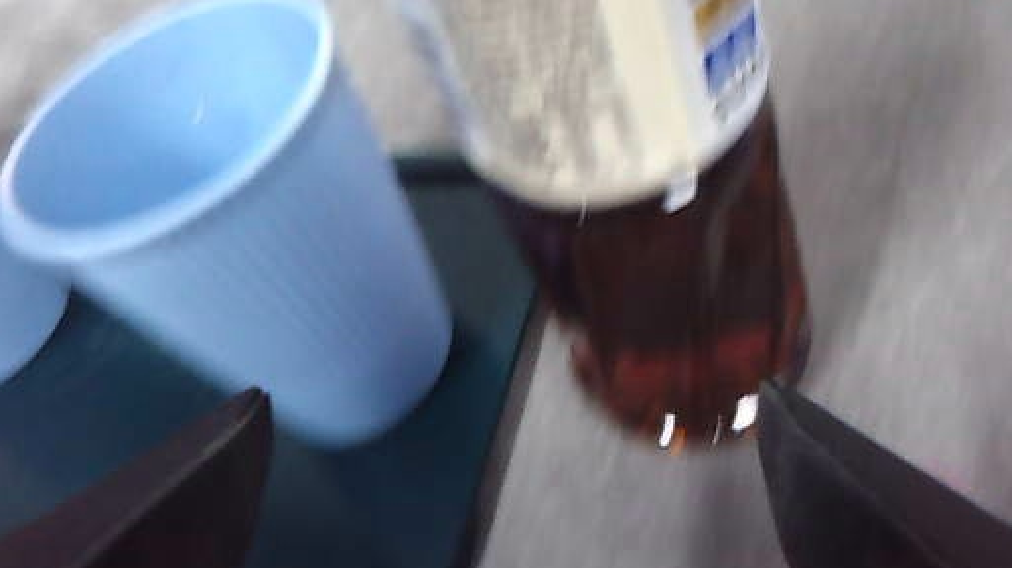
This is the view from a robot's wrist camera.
the cup at column 192, row 154 camera range - 251 mm
the cup at column 192, row 154 real width - 78 mm
the cup at column 192, row 154 overall length - 116 mm
